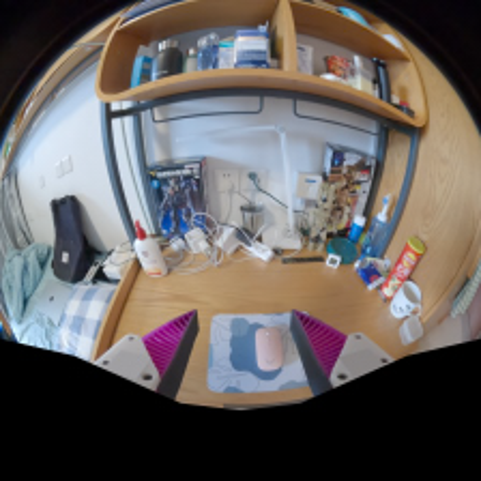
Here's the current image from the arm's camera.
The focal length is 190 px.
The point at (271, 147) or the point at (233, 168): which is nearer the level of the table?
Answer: The point at (233, 168).
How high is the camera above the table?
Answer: 450 millimeters.
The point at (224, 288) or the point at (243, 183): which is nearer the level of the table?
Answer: The point at (224, 288).
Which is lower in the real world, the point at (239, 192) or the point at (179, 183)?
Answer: The point at (239, 192).
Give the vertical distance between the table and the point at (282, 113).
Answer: 460 millimeters.
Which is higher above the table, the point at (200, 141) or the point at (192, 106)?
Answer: The point at (192, 106).
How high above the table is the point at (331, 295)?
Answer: 0 millimeters.
